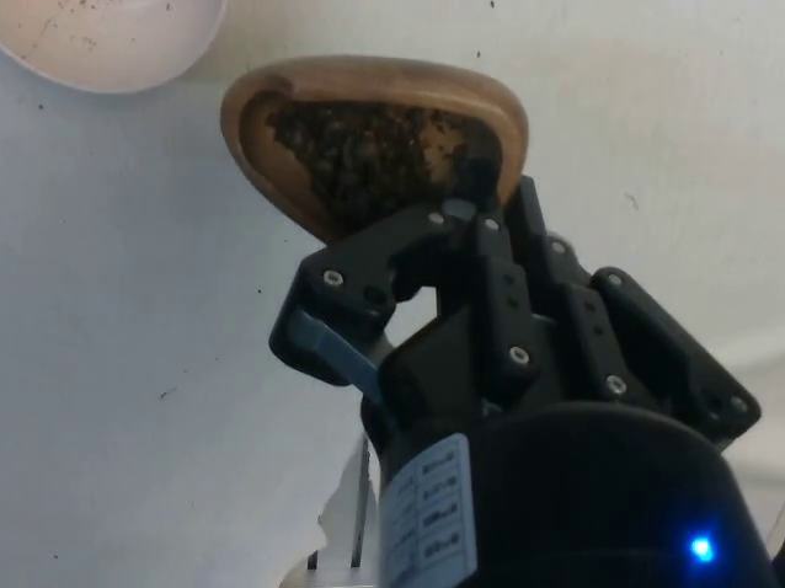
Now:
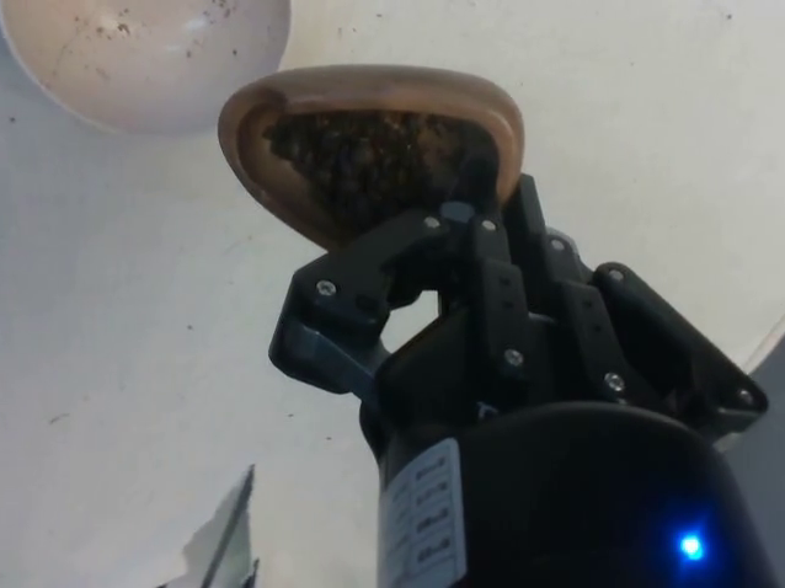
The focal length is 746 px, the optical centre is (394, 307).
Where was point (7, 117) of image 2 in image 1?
[37, 105]
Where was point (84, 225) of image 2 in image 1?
[133, 200]
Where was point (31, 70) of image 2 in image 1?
[6, 45]
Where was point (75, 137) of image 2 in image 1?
[99, 114]
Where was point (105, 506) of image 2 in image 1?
[233, 478]
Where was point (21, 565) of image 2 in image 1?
[174, 539]
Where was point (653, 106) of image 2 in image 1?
out of view
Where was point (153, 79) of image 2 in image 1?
[138, 38]
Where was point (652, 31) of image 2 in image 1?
out of view
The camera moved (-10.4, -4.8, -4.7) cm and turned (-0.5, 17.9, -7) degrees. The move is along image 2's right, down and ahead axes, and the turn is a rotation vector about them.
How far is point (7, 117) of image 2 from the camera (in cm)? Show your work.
In image 1: (37, 105)
Lens distortion: small
With the camera's turn undone = (37, 105) rotated by (0.5, -17.9, 7) degrees = (-276, -19)
Shift in x = -276 − 7 = -283 px
Pixels from centre = -276 − 394 = -670 px
Depth = (focal length × move right − pixels from centre × move ahead) / shift = (746 × (-10.4) − (-670) × (-4.7)) / (-283) = (-7758.4 − 3149) / (-283) = -10907.4 / (-283) = 38.5 cm
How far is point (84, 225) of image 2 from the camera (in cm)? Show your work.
In image 1: (133, 200)
Lens distortion: small
With the camera's turn undone = (133, 200) rotated by (0.5, -17.9, 7) degrees = (-152, 121)
Shift in x = -152 − 84 = -236 px
Pixels from centre = -152 − 394 = -546 px
Depth = (focal length × move right − pixels from centre × move ahead) / shift = (746 × (-10.4) − (-546) × (-4.7)) / (-236) = (-7758.4 − 2566.2) / (-236) = -10324.6 / (-236) = 43.7 cm
